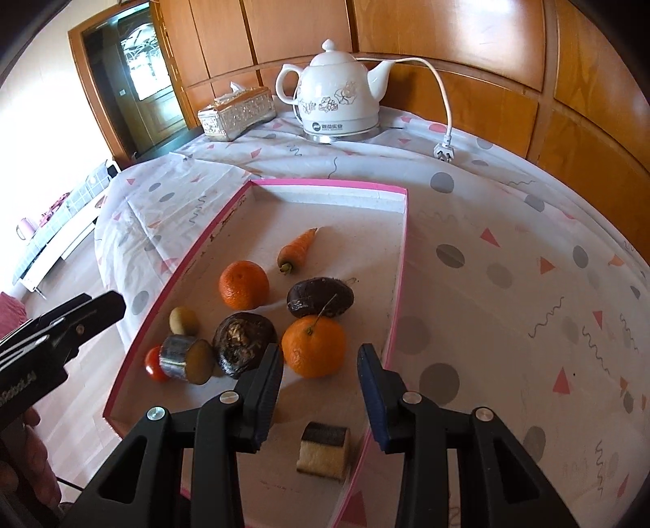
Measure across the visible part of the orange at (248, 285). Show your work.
True span: about 4.0 cm
Edges: (218, 285), (269, 285)
Span in pixels = 269 - 218 = 51 px
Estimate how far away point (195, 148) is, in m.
0.516
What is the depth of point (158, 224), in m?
0.319
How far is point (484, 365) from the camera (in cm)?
15.0
